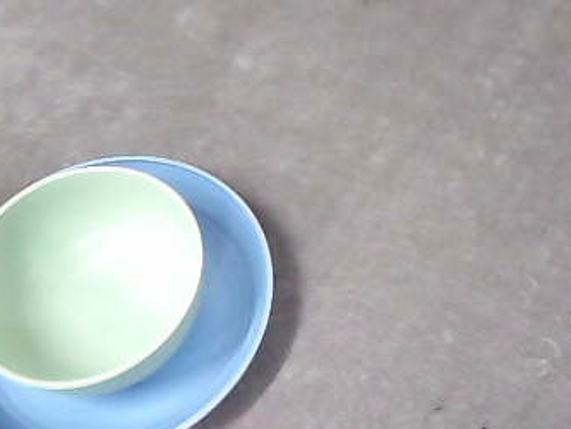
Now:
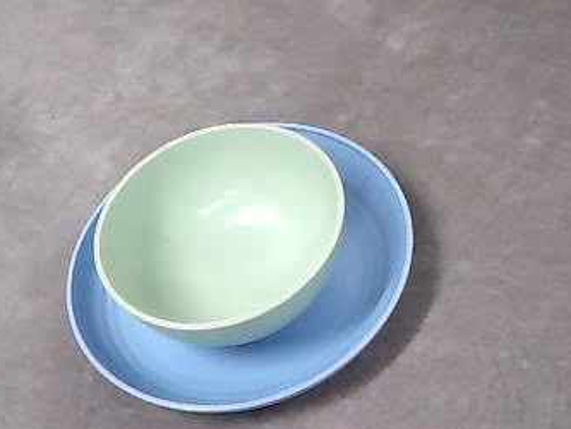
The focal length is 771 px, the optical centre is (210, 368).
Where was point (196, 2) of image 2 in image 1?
[44, 20]
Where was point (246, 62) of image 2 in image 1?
[100, 85]
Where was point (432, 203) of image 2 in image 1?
[291, 228]
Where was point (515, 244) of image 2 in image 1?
[368, 265]
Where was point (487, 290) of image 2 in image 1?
[346, 313]
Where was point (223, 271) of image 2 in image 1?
[95, 312]
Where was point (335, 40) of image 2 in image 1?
[186, 59]
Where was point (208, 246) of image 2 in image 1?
[77, 286]
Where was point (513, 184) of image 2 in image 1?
[364, 204]
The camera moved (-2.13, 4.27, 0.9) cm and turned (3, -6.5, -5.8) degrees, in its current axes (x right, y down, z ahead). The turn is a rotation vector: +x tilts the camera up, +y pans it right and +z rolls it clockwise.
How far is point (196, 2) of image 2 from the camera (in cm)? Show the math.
Match in image 1: (44, 20)
Lens distortion: small
With the camera's turn undone = (44, 20) rotated by (-3, 6.5, 5.8) degrees = (169, 62)
Shift in y = 62 - 2 = 60 px
Pixels from centre = 62 - 368 = -306 px
Depth = (focal length * move down - pixels from centre * move ahead) / shift = (771 * 4.27 - (-306) * 0.9) / 60 = (3292.17 - (-275.4)) / 60 = 3567.57 / 60 = 59.5 cm
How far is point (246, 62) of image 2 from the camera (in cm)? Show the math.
Match in image 1: (100, 85)
Lens distortion: small
With the camera's turn undone = (100, 85) rotated by (-3, 6.5, 5.8) degrees = (216, 127)
Shift in y = 127 - 62 = 65 px
Pixels from centre = 127 - 368 = -241 px
Depth = (focal length * move down - pixels from centre * move ahead) / shift = (771 * 4.27 - (-241) * 0.9) / 65 = (3292.17 - (-216.9)) / 65 = 3509.07 / 65 = 54.0 cm
